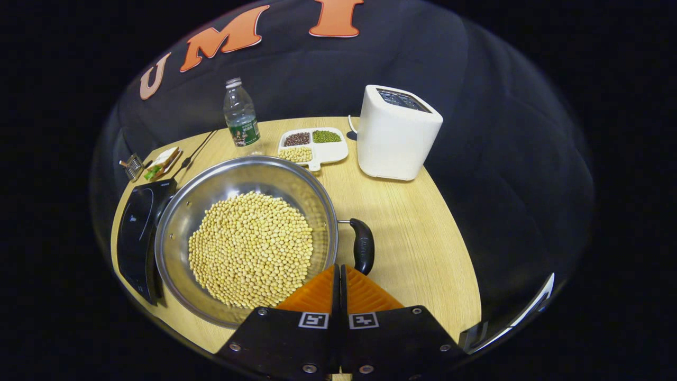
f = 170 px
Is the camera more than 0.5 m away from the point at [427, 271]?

No

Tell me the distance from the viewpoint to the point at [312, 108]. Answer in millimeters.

Approximately 552 mm

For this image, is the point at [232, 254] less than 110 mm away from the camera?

No

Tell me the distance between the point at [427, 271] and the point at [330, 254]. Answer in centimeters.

Approximately 16.0 cm

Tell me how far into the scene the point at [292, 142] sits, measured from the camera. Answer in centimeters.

Approximately 38.9 cm

